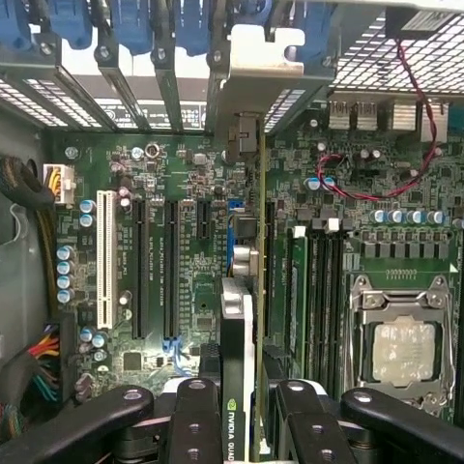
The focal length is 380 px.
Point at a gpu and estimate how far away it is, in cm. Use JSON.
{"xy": [239, 337], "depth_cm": 12.9}
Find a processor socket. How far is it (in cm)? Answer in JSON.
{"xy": [401, 348], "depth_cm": 25.6}
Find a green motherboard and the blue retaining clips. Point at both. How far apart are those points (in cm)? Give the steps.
Green motherboard: pixel (156, 173), depth ~ 24.7 cm
Blue retaining clips: pixel (130, 24), depth ~ 12.3 cm
Gap across the image ~ 3.1 cm
Depth gap = 24.7 - 12.3 = 12.4 cm
Distance = sqrt(gap across the image**2 + depth gap**2) = sqrt(3.1**2 + 12.4**2) = 12.8 cm
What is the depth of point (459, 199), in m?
0.259
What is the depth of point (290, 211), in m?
0.253
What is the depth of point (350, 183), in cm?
25.4
